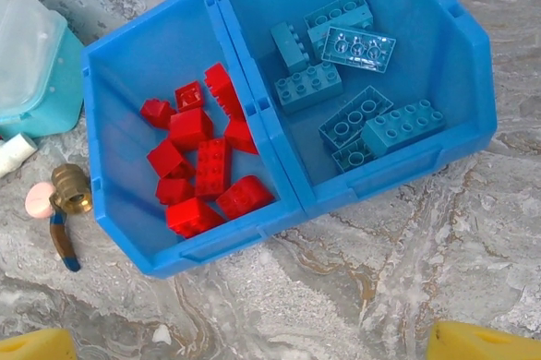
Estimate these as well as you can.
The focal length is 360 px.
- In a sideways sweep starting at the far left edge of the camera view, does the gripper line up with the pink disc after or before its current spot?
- before
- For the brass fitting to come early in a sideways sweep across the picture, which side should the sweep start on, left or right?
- left
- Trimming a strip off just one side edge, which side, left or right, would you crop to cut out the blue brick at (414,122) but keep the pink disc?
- right
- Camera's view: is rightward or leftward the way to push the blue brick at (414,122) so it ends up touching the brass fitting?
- leftward
